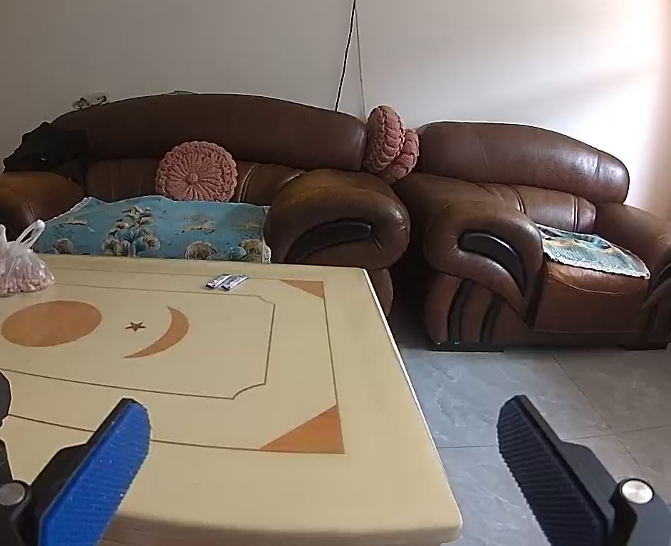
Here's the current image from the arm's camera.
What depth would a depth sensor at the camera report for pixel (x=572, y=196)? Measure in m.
2.08 meters
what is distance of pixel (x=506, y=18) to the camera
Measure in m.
2.03 meters
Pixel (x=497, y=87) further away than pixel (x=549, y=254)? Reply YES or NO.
YES
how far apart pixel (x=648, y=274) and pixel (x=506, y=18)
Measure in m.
1.56 meters
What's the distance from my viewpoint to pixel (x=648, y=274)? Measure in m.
1.56 meters
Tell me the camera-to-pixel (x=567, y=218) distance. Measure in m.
2.01 meters
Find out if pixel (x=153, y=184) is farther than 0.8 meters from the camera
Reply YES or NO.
YES
